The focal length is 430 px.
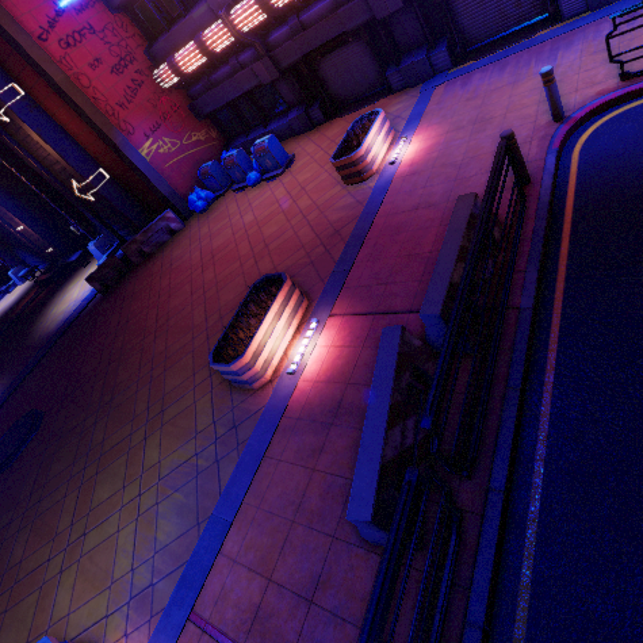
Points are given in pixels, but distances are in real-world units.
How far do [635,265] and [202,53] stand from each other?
15.1 metres

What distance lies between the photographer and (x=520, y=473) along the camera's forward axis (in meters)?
5.02

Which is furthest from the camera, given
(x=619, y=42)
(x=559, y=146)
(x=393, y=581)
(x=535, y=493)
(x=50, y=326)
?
(x=50, y=326)

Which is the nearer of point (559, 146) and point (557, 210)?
point (557, 210)

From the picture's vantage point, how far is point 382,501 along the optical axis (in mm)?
4703

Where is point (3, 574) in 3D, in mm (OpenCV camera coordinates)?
(-6283, 4943, 9009)

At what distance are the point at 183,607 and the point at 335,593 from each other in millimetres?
2365

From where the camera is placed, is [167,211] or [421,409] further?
[167,211]

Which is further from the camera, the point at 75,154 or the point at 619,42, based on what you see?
the point at 75,154

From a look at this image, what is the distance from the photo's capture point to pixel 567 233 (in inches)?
262

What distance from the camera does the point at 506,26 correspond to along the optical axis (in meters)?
11.5

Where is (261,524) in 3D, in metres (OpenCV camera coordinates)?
(-0.83, 2.79, 6.30)

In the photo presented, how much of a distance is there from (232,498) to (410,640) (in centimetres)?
357

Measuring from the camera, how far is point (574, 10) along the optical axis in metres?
10.2

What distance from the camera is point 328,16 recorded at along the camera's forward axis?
1257 cm

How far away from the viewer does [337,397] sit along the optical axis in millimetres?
6960

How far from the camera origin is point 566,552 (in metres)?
4.37

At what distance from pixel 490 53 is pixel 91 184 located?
49.1 ft

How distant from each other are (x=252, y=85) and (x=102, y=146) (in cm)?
618

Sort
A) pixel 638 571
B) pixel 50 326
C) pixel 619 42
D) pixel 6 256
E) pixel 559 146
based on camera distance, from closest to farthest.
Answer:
1. pixel 638 571
2. pixel 559 146
3. pixel 619 42
4. pixel 50 326
5. pixel 6 256

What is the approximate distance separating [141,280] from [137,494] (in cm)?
949

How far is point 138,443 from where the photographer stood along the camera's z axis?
9.25 meters

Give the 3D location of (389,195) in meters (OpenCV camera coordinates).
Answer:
(1.59, -2.98, 9.93)
